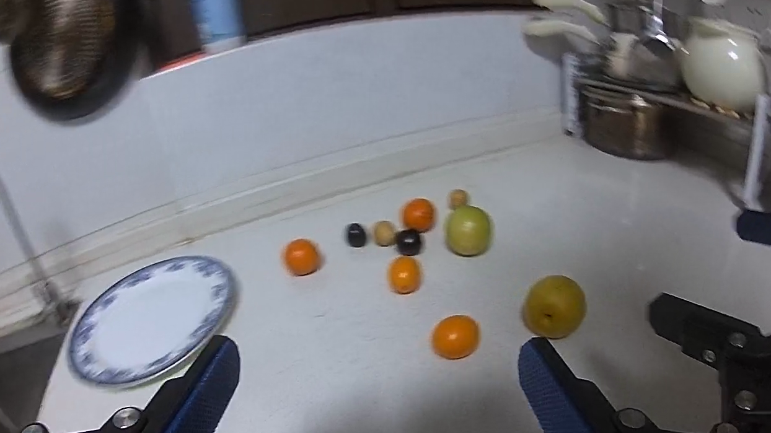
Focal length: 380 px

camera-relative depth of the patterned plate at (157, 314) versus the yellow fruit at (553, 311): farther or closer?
farther

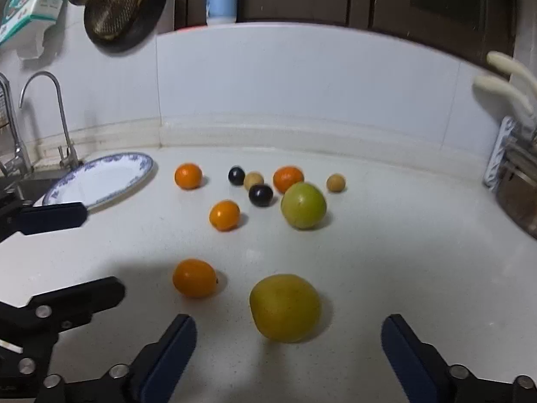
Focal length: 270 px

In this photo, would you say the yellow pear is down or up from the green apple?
down

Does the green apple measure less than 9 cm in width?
yes

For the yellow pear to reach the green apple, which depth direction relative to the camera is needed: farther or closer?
farther

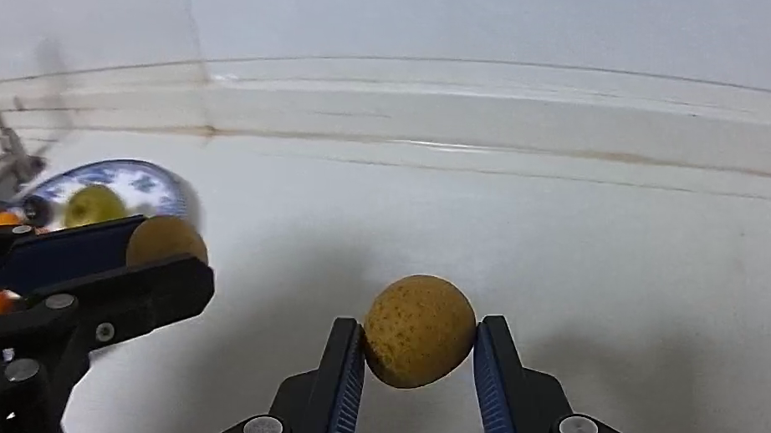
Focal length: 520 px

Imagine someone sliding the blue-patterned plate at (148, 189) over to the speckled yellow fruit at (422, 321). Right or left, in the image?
right

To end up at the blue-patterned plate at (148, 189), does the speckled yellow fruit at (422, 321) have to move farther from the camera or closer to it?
farther

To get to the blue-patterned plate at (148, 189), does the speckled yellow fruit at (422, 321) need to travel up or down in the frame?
up

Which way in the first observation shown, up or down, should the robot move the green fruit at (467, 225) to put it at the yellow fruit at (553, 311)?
down

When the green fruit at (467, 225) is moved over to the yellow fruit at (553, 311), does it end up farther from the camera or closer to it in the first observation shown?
closer

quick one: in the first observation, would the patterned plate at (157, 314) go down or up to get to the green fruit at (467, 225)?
up

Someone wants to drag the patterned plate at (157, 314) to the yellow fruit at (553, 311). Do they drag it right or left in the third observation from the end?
right

